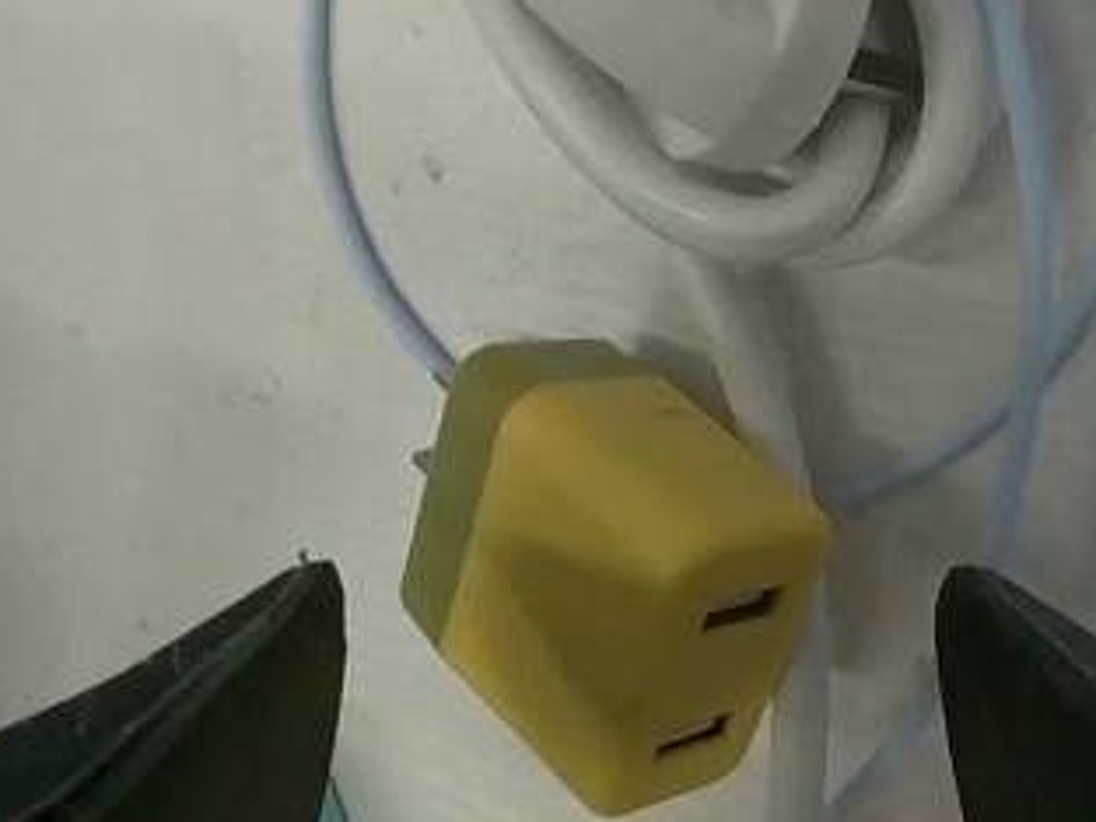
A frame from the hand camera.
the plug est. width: 2.1 inches.
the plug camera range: 5.8 inches.
